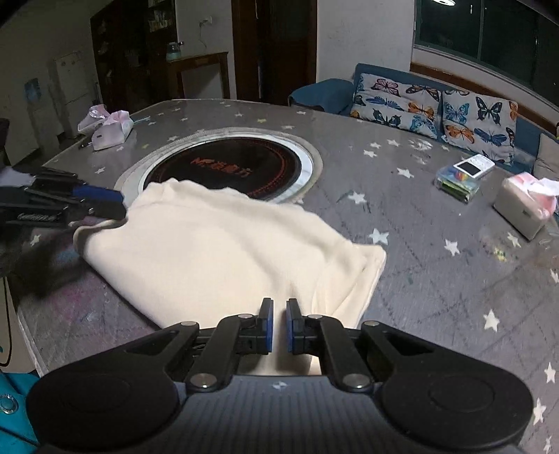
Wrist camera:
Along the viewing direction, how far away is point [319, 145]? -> 16.4 inches.
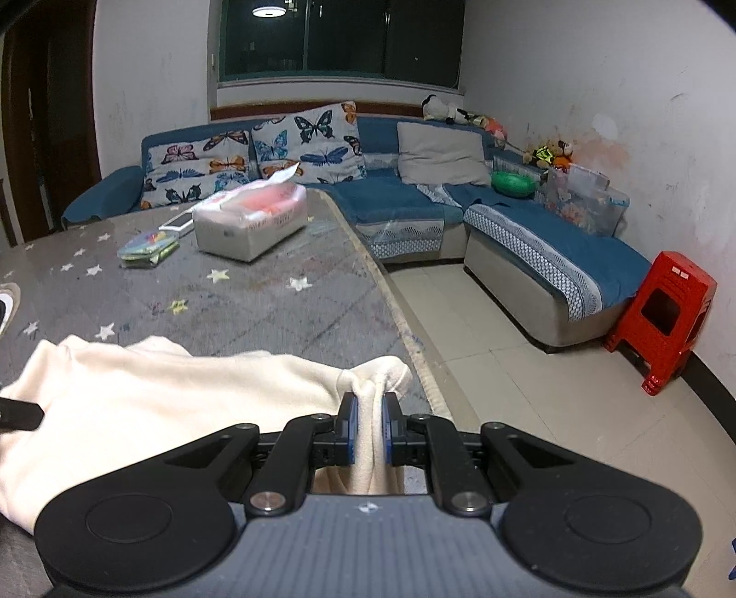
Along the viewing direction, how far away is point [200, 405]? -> 6.6 inches.
